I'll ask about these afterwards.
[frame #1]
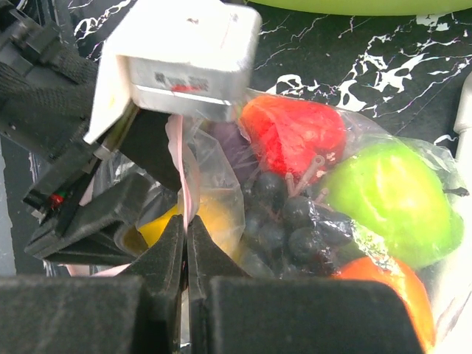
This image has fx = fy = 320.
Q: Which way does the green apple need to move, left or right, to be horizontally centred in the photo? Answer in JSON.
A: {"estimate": "left"}
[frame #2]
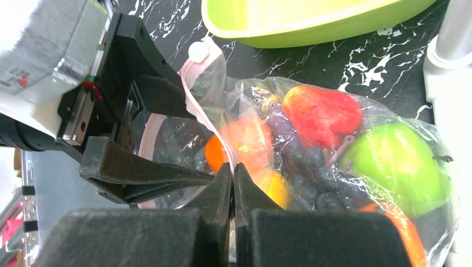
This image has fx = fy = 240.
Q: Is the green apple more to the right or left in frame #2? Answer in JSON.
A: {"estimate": "right"}
